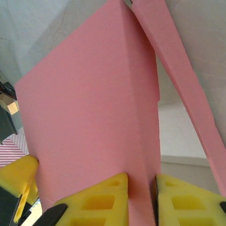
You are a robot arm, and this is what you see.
(1) Suppose you drive the end effector forward by 6 cm. Would you still come up short of the paper box at column 86, row 108?
Solution: nope
(2) Is the paper box at column 86, row 108 leftward or rightward of the gripper?
Solution: left
(3) What vertical offset, in the gripper frame, lies between the paper box at column 86, row 108 and the gripper's approach axis? (in cm) No need to be exact.
Solution: 3 up
